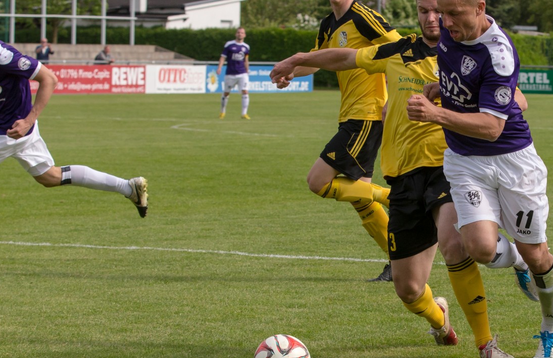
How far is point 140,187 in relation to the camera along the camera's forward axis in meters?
8.81

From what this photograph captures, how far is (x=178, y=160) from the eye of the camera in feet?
51.1

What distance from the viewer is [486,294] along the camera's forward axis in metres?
6.74

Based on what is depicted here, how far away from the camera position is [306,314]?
621 centimetres

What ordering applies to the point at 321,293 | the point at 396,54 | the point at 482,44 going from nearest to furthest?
the point at 482,44 < the point at 396,54 < the point at 321,293

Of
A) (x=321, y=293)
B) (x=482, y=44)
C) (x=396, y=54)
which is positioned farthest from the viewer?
(x=321, y=293)

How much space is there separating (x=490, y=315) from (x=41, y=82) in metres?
4.22

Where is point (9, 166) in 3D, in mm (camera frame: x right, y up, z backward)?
(-4105, 190, -15065)

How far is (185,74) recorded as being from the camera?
3817 cm

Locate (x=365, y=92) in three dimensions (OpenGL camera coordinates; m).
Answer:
(0.69, 0.67, -7.57)

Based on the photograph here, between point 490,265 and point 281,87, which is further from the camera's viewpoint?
point 281,87

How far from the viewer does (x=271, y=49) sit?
172 feet

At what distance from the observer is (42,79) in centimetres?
812

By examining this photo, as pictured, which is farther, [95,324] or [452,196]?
[95,324]

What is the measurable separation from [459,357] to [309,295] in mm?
1736

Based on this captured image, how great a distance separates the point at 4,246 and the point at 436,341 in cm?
466

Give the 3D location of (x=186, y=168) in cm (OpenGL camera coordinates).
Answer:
(-135, 16, -1461)

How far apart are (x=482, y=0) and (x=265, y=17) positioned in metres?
72.3

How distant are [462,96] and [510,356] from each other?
1355mm

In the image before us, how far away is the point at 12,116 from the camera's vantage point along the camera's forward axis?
8209 millimetres

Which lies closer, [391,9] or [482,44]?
[482,44]

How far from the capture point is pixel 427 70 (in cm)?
565

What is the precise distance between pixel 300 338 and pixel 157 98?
2891 cm
